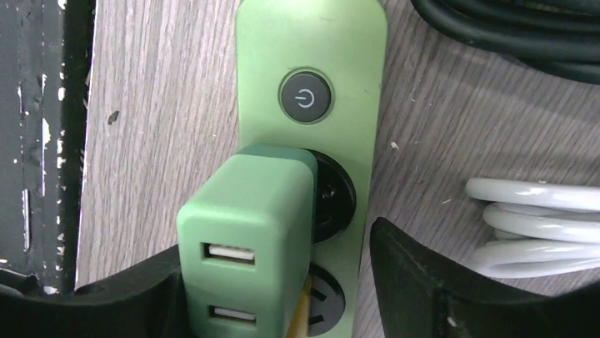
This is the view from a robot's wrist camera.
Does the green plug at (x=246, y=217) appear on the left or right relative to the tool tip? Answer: Looks like left.
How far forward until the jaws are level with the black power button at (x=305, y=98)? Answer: Approx. 0.3 inches.
